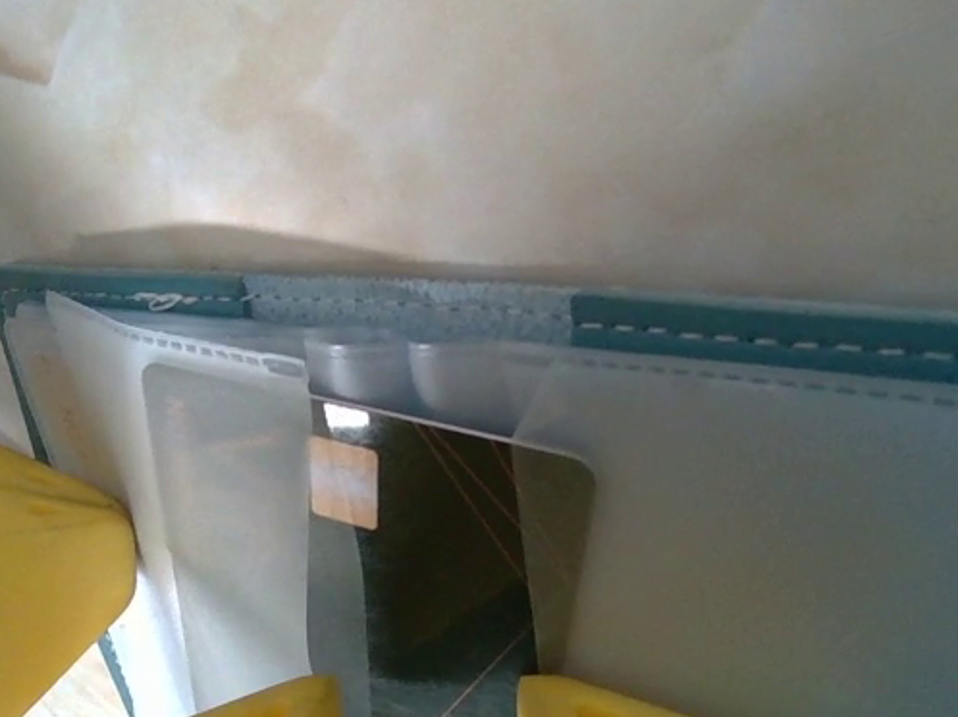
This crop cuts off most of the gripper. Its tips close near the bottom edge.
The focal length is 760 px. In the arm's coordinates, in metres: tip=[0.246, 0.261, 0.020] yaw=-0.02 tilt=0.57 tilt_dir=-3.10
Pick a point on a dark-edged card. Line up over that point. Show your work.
Dark-edged card: pixel (430, 513)
Spot straight below the gripper: (446, 694)
Gap right in the image: about -0.003 m
Gap up in the image: about 0.026 m
Image right, in the arm's axes = (cos(yaw), sin(yaw)) = (cos(-0.02), sin(-0.02)) = (1.000, -0.020)
Image up, in the arm's axes = (-sin(yaw), cos(yaw)) = (0.020, 1.000)
Move = gap right * image right + gap up * image up = -0.003 * (1.000, -0.020) + 0.026 * (0.020, 1.000) = (-0.002, 0.026) m
New position = tip + move = (0.246, 0.261) + (-0.002, 0.026) = (0.244, 0.287) m
Length of the move = sqrt((-0.002)^2 + 0.026^2) = 0.026 m
Lined up already (within 0.02 m)? 0.026 >= 0.02, so no
